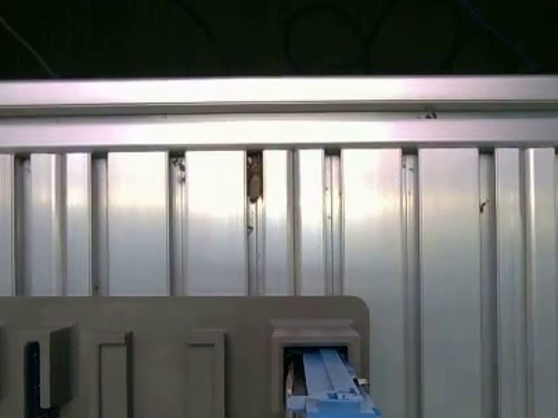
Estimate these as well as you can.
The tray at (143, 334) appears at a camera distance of 27.0 centimeters.
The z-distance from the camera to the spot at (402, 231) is 28.2 centimeters.
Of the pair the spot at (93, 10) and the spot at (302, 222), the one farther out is the spot at (93, 10).
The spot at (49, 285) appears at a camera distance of 28.4 centimeters.
